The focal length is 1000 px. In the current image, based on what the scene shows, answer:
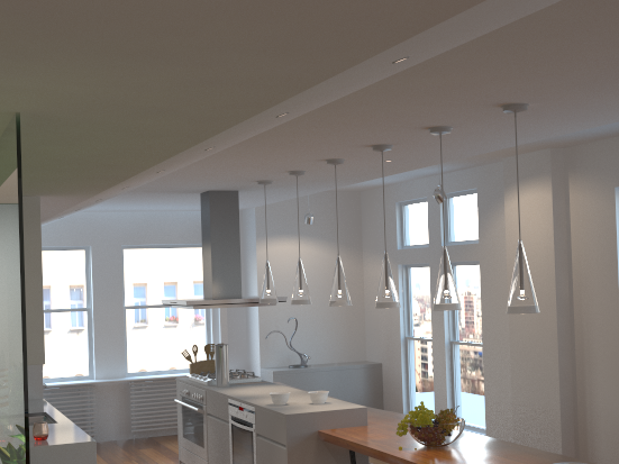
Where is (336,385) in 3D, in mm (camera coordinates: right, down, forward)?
(298, 1702, 10967)

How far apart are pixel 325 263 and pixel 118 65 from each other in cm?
910

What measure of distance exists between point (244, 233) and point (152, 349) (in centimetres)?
169

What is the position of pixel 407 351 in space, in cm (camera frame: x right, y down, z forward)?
(106, 129, 1075)

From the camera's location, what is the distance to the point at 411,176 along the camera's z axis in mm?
10049

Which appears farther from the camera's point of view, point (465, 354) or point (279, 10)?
point (465, 354)

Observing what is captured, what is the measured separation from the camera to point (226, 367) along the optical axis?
8393mm

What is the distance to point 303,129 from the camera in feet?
17.5

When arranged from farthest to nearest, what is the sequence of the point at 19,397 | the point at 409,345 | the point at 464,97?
1. the point at 409,345
2. the point at 464,97
3. the point at 19,397

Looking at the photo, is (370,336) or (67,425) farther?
(370,336)

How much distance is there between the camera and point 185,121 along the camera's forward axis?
329 centimetres

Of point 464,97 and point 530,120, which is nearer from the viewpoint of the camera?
point 464,97

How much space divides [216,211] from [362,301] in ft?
10.8

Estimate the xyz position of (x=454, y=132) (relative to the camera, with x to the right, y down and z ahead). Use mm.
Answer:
(813, -560, 5589)

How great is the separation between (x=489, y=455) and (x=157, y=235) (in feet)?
21.2

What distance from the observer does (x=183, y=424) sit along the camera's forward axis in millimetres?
9066

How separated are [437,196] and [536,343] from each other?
1.50m

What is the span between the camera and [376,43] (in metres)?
2.25

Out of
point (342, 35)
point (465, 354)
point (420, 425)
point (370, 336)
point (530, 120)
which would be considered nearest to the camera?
point (342, 35)

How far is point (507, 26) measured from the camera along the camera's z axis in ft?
10.5

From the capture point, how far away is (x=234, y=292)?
28.9 feet

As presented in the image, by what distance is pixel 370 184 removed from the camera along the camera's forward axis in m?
10.8

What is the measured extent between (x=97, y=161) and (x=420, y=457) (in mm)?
2536
